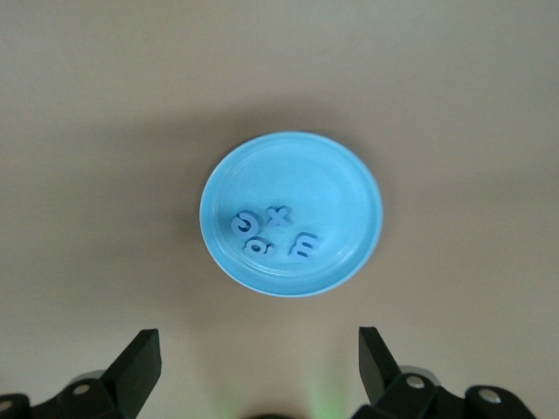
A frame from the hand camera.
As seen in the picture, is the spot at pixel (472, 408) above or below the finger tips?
In the picture, the spot at pixel (472, 408) is below the finger tips.
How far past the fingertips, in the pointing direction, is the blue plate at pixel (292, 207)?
Close to 221 millimetres.
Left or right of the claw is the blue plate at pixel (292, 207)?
right
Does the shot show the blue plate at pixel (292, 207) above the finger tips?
Yes.
